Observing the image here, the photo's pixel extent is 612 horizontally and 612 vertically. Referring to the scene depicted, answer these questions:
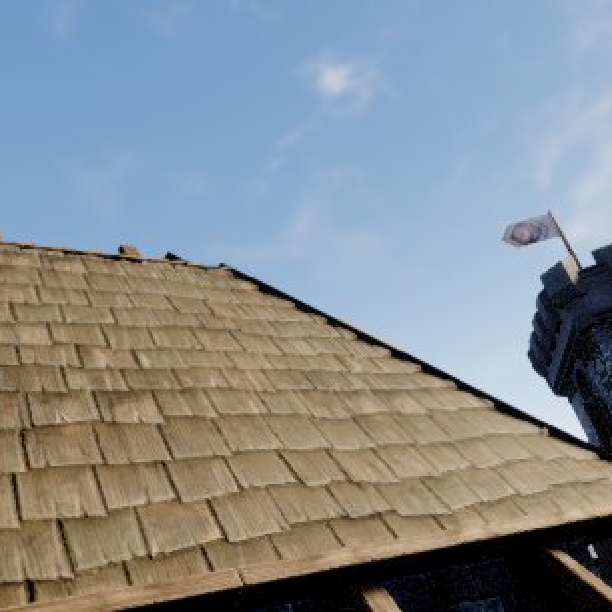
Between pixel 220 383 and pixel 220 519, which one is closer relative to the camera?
pixel 220 519

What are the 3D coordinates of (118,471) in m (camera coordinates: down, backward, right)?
(0.79, -3.06, -0.88)

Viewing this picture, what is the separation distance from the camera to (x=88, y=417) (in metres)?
3.37

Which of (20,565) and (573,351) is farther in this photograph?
(573,351)

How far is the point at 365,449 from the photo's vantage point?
12.9ft

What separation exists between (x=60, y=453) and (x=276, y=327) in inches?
99.7

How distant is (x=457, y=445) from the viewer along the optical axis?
14.1 ft

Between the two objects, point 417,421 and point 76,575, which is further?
point 417,421

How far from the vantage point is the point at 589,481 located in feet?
14.3

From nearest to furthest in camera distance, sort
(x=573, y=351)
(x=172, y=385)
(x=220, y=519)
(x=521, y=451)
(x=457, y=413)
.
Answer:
(x=220, y=519)
(x=172, y=385)
(x=521, y=451)
(x=457, y=413)
(x=573, y=351)

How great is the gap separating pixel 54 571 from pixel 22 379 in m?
1.39

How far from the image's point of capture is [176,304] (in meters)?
5.16

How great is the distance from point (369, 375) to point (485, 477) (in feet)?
4.18

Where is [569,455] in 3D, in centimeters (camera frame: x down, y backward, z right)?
(111, -466, 194)

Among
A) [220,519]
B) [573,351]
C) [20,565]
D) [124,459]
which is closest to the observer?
[20,565]

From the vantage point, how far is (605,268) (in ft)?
95.6

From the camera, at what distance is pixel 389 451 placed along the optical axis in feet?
13.0

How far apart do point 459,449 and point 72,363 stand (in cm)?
253

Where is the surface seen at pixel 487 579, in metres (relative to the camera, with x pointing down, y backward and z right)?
(1.55, -3.61, 1.03)

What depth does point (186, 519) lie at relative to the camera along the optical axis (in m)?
2.86

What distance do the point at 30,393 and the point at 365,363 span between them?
258 centimetres

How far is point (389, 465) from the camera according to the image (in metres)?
3.80

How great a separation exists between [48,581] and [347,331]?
3.63 meters
